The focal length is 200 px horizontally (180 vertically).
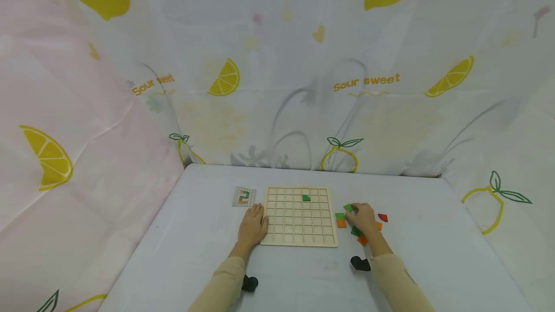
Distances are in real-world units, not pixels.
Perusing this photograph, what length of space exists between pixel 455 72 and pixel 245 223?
2.217ft

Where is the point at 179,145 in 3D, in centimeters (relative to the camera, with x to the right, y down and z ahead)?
(-39.0, -4.3, 77.3)

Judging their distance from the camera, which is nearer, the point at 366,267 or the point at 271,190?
the point at 366,267

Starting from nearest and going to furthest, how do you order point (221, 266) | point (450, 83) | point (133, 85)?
1. point (221, 266)
2. point (450, 83)
3. point (133, 85)

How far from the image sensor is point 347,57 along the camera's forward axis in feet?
1.556

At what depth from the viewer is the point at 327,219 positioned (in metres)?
0.613

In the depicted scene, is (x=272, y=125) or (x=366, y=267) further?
(x=272, y=125)

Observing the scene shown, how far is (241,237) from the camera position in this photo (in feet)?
1.783

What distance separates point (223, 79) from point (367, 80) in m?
0.374

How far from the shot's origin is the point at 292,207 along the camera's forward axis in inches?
25.49

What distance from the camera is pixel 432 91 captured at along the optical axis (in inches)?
20.52

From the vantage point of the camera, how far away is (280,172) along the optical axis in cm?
75.7

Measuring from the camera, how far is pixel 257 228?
56.0cm

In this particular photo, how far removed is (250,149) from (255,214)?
0.257m

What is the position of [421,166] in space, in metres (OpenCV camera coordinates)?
(0.485, 0.041, 0.715)

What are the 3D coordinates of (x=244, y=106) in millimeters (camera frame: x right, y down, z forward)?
(-113, -163, 610)

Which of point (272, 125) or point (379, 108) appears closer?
point (379, 108)

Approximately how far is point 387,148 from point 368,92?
235 mm

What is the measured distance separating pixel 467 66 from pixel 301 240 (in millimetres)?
627

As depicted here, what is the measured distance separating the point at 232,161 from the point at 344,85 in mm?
484

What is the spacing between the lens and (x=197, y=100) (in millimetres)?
607

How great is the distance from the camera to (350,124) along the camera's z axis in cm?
62.5

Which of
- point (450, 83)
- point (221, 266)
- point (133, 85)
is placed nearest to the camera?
point (221, 266)
